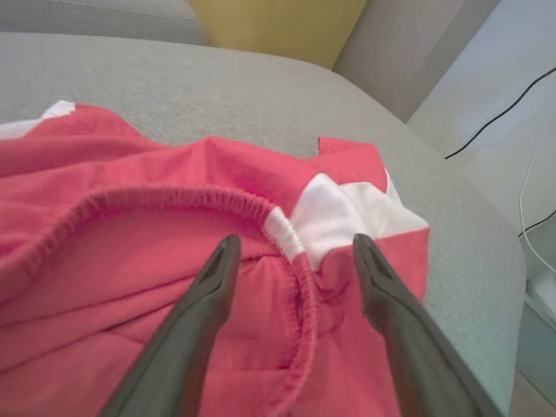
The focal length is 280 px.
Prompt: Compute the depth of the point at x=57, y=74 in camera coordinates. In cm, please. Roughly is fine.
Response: 20 cm

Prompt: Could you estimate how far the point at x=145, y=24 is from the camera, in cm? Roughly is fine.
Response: 48 cm

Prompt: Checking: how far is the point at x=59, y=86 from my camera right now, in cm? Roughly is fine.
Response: 19 cm

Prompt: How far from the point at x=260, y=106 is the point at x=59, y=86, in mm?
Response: 162 mm

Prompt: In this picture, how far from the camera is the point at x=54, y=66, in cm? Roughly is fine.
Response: 20 cm

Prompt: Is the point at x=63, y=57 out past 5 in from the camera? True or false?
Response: true

